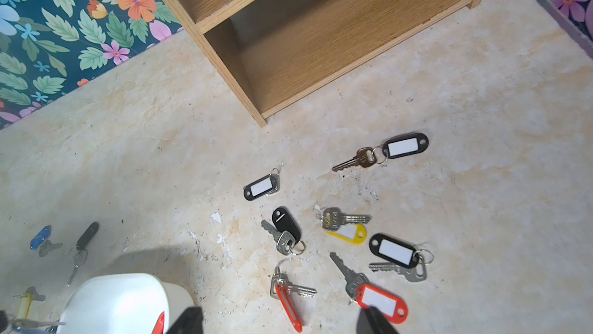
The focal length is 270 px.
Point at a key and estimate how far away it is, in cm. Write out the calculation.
Pixel: (336, 219)
Edges: (322, 219), (370, 219)
Span in the image = 370 - 322 = 48 px
Actual span ~ 5.3 cm
Distance from the camera = focal length * actual span / span in the image = 270 * 5.3 / 48 = 29.8 cm
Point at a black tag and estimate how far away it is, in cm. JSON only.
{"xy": [394, 250], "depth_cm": 27.3}
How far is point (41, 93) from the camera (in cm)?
66.1
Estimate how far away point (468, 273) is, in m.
0.248
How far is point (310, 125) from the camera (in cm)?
36.7
